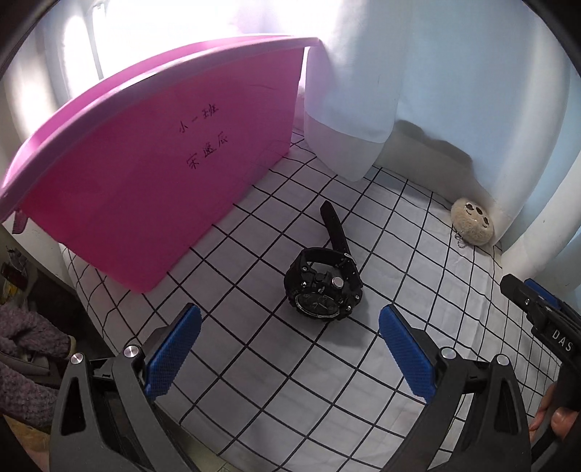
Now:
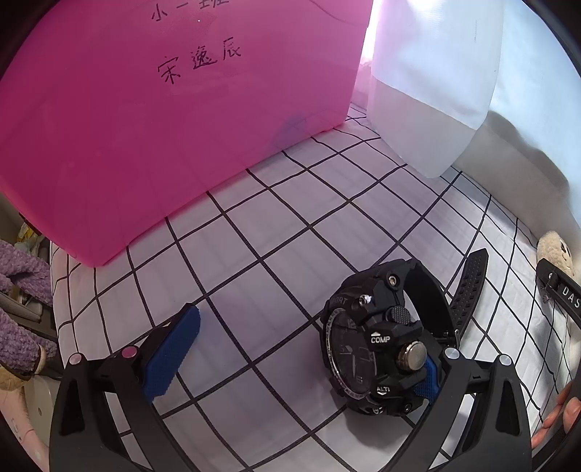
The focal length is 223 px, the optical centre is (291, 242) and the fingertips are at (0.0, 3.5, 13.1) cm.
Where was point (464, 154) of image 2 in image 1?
[380, 157]
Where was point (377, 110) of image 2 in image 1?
[311, 138]
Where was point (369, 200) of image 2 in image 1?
[314, 209]
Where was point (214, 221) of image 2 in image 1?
[224, 241]
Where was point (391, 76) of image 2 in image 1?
[319, 115]
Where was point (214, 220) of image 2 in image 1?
[223, 241]
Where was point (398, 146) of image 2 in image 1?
[329, 163]
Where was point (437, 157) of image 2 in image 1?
[357, 166]
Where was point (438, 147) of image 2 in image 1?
[357, 161]
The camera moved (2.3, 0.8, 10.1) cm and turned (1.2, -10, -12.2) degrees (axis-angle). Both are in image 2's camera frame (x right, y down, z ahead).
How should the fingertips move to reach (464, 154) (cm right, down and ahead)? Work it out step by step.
Match in image 1: (380, 157)
Lens distortion: too large to triangulate
Depth ~ 18.1 cm
Right of the camera ~ 19.7 cm
Down from the camera ~ -10.0 cm
Offset = (right, down, depth) - fingertips = (19.7, -10.0, 18.1) - (0.0, 3.5, 13.1) = (19.7, -13.5, 5.0) cm
Is that point where the fingertips would close? no
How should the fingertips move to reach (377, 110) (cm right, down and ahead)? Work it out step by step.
Match in image 1: (311, 138)
Lens distortion: too large to triangulate
Depth ~ 20.0 cm
Right of the camera ~ 9.4 cm
Down from the camera ~ -14.5 cm
Offset = (right, down, depth) - fingertips = (9.4, -14.5, 20.0) - (0.0, 3.5, 13.1) = (9.4, -18.0, 6.9) cm
Is that point where the fingertips would close? no
